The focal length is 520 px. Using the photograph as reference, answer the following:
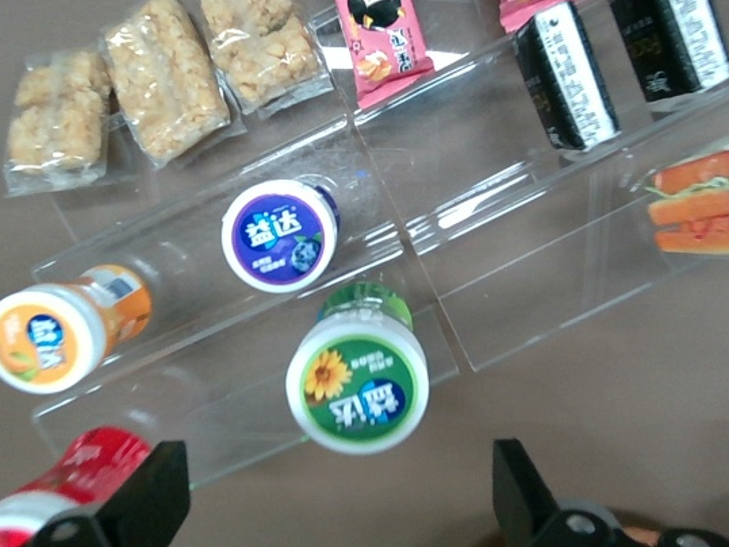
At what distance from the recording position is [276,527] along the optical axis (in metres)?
0.472

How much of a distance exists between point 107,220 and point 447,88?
0.952 feet

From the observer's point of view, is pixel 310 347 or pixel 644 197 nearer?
pixel 310 347

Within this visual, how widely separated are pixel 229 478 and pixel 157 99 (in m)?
0.321

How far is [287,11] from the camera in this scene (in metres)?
0.358

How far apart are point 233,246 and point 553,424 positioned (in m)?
0.332

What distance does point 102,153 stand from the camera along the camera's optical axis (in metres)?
0.370

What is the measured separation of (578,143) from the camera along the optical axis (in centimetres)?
27.0

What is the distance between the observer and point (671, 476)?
0.453m

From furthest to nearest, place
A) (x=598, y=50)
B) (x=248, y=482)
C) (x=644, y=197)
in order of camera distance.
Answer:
(x=248, y=482) > (x=598, y=50) > (x=644, y=197)

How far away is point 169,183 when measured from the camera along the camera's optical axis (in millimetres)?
416

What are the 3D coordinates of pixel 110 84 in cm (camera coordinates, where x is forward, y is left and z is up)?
(38.3, 18.7, 13.9)

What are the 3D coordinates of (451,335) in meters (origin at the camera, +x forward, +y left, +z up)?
(0.435, -0.072, -0.052)

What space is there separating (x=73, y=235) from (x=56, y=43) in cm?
14.9

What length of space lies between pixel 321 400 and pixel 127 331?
174 millimetres

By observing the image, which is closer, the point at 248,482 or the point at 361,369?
the point at 361,369

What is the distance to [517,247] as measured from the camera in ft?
1.377

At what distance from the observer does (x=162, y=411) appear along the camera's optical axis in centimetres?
45.4

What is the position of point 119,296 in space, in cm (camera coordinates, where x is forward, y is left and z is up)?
(31.0, 14.4, -1.4)

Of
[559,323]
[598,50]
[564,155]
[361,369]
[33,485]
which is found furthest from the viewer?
[559,323]

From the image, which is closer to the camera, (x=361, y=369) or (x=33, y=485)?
(x=361, y=369)

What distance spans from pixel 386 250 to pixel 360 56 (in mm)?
151

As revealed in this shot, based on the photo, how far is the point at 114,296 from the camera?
12.01 inches
